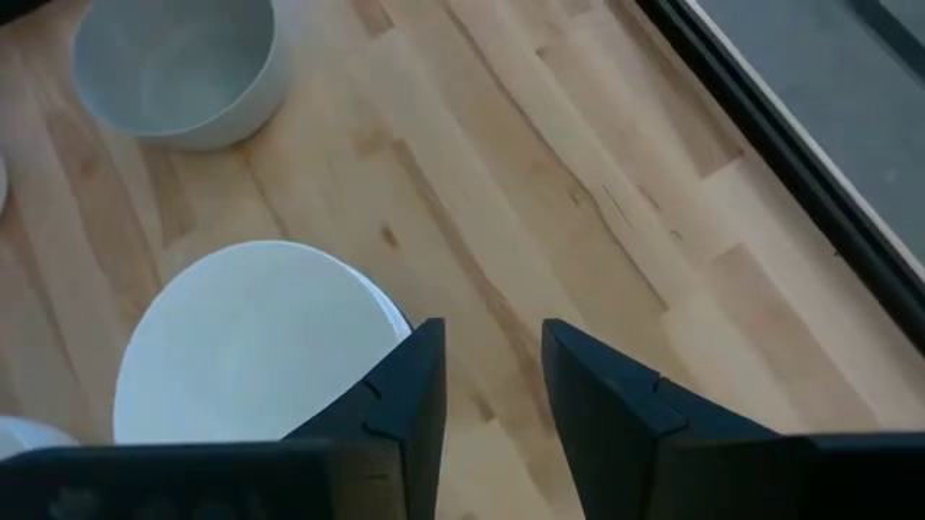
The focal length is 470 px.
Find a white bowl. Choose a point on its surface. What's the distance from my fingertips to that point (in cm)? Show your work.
Where the fingertips would meet: at (507, 337), depth ≈ 10.9 cm
White bowl: at (181, 67), depth ≈ 41.1 cm
Ahead = object depth - fingertip depth = 41.1 - 10.9 = 30.2 cm
Right of the fingertips ≈ -25.6 cm
Down from the fingertips ≈ -18.6 cm
Total distance = √(ahead² + right² + down²) = √(30.2² + (-25.6)² + (-18.6)²) = 43.7 cm
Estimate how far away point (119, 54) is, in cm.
38.3
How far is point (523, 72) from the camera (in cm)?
39.2
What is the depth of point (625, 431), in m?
0.068
